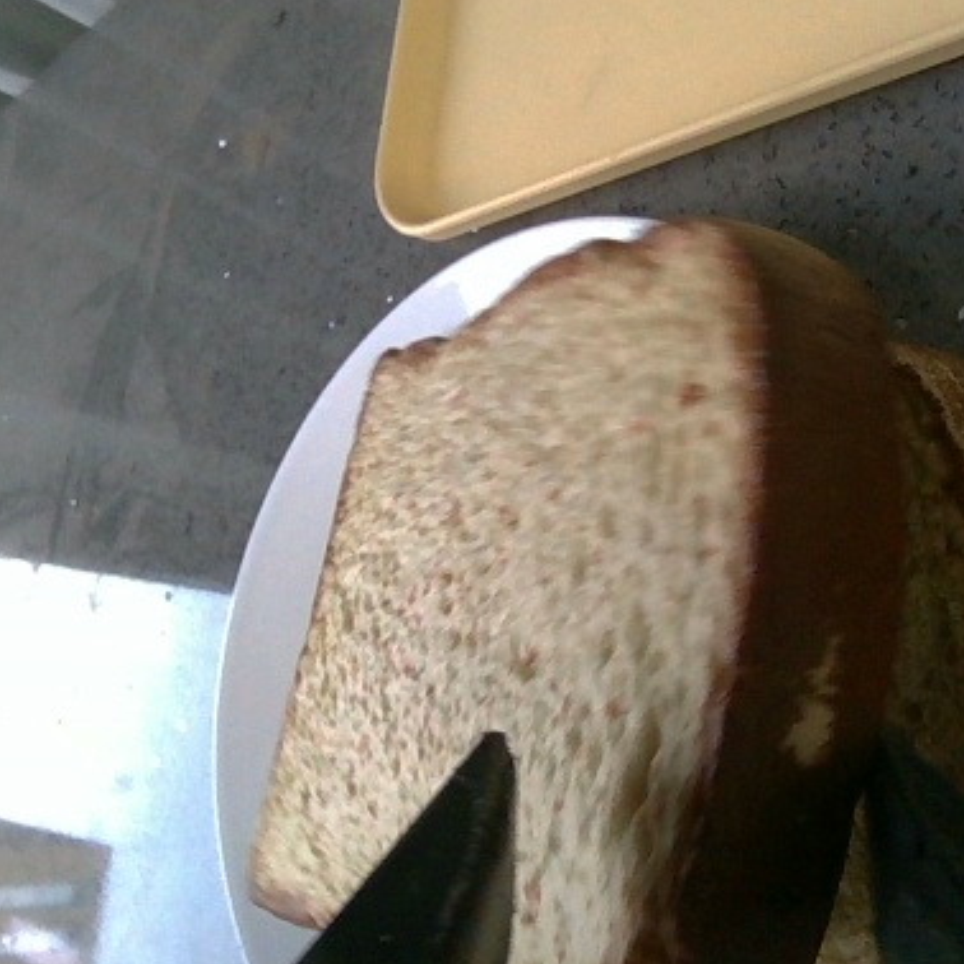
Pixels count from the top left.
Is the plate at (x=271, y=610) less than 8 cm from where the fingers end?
No
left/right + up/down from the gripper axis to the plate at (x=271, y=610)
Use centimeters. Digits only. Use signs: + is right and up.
[-9.8, -8.6]
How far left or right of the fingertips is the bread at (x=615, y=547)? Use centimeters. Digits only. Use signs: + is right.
-0.6
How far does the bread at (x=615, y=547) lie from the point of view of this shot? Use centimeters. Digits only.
12.2
